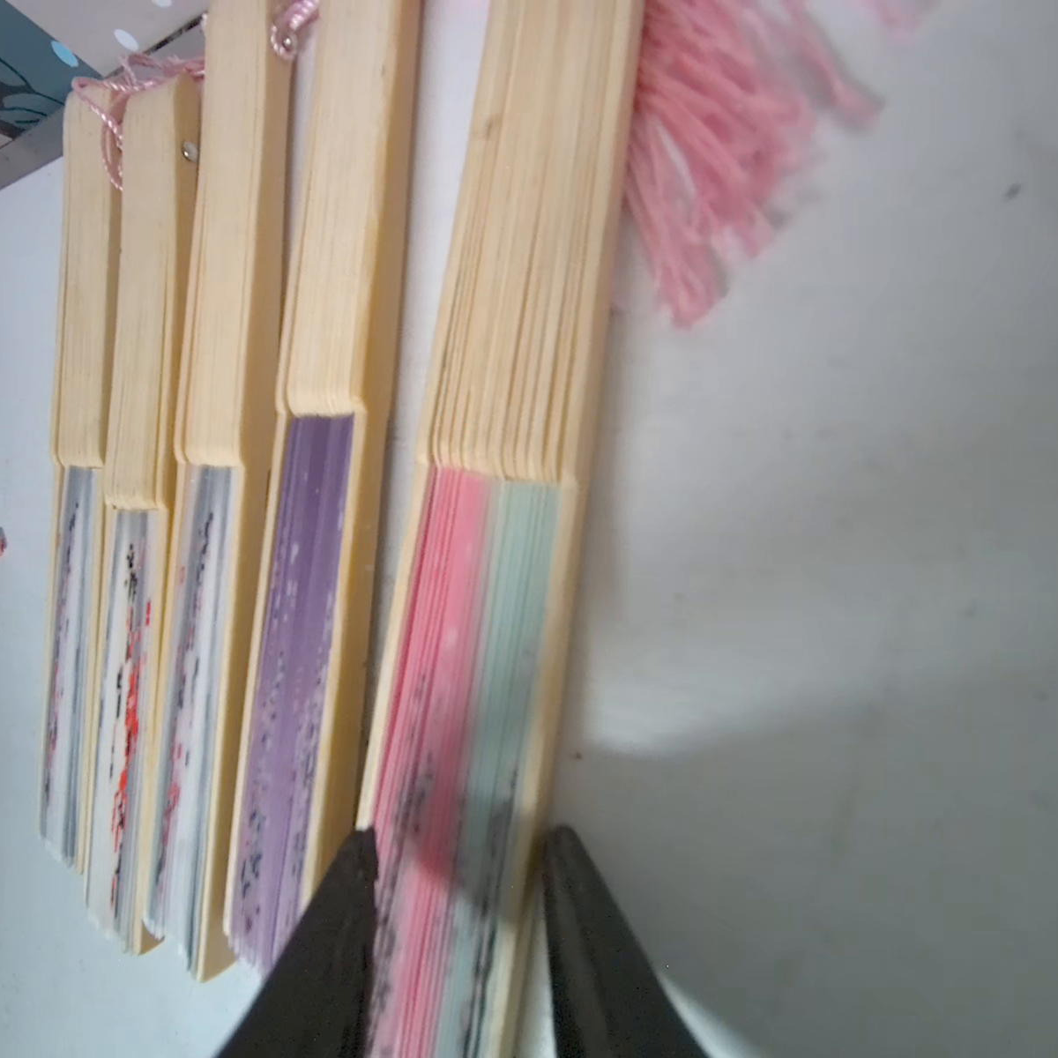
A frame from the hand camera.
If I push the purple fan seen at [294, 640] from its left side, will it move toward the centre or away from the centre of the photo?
toward the centre
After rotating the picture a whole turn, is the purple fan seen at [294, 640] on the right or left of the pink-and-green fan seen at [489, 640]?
left
